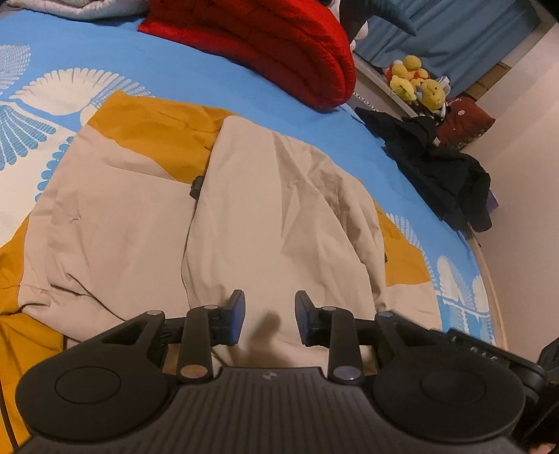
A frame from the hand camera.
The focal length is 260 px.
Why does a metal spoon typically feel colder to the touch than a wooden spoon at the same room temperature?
Metal conducts heat away from the skin faster than wood does.
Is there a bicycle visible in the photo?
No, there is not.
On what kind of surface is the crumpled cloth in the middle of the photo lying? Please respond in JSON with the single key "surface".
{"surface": "patterned blue fabric"}
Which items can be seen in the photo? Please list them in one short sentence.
The photo shows a crumpled beige and mustard cloth, patterned blue fabric, a red padded item, dark fabric, yellow plush toys, and a black gripper.
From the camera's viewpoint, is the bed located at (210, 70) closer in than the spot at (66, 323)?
no
